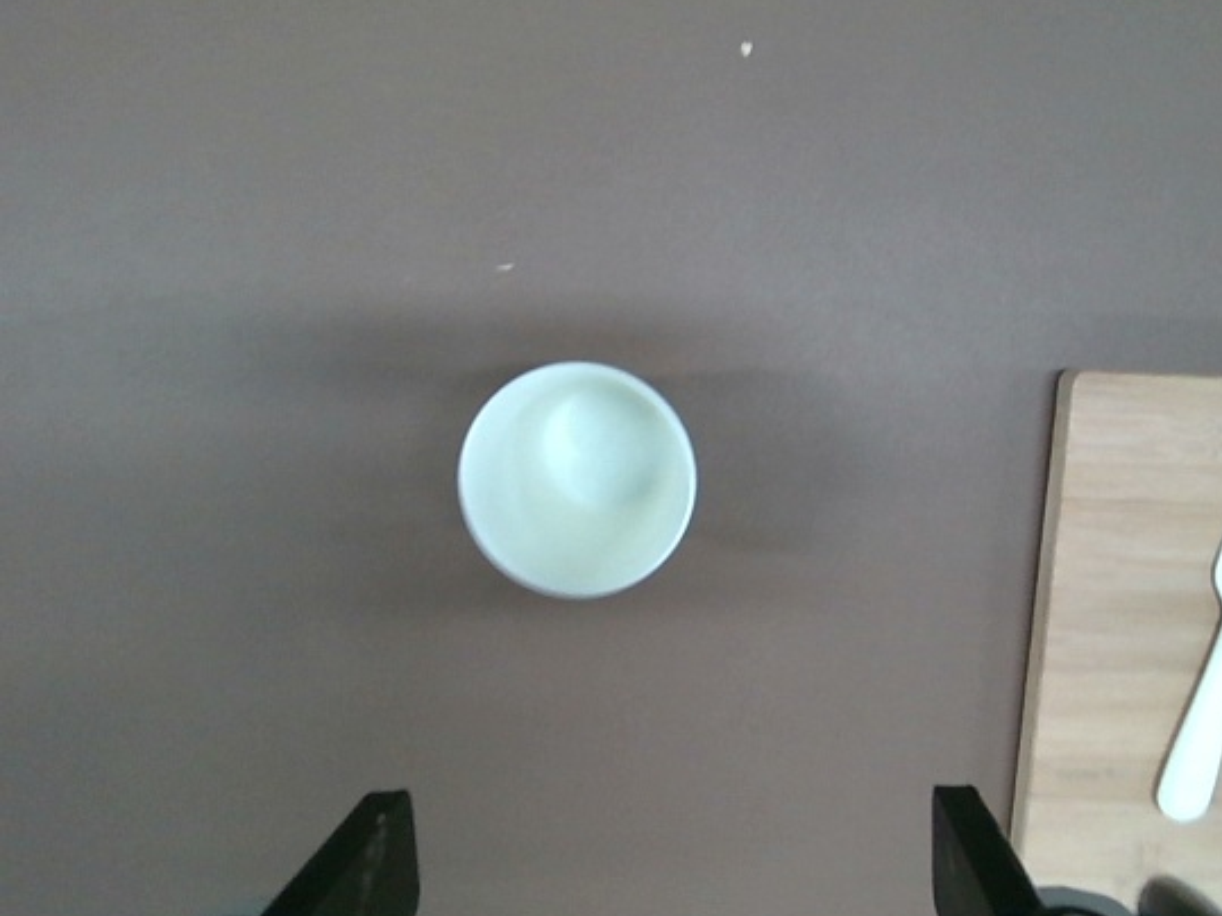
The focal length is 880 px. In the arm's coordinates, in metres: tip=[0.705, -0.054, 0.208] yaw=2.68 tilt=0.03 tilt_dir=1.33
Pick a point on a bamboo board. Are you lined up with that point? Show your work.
Bamboo board: pixel (1157, 615)
Going straight down, the gripper lands at: (696, 550)
Error right in the image: about 0.192 m
Error up in the image: about -0.029 m
Image right, in the arm's axes = (cos(yaw), sin(yaw)) = (cos(2.68), sin(2.68)) = (-0.895, 0.445)
Image up, in the arm's axes = (-sin(yaw), cos(yaw)) = (-0.445, -0.895)
Move = error right * image right + error up * image up = 0.192 * (-0.895, 0.445) + (-0.029) * (-0.445, -0.895) = (-0.159, 0.111) m
New position = tip + move = (0.705, -0.054) + (-0.159, 0.111) = (0.546, 0.057) m
Length of the move = sqrt((-0.159)^2 + 0.111^2) = 0.194 m
Lined up (within 0.02 m)? 0.194 >= 0.02, so no
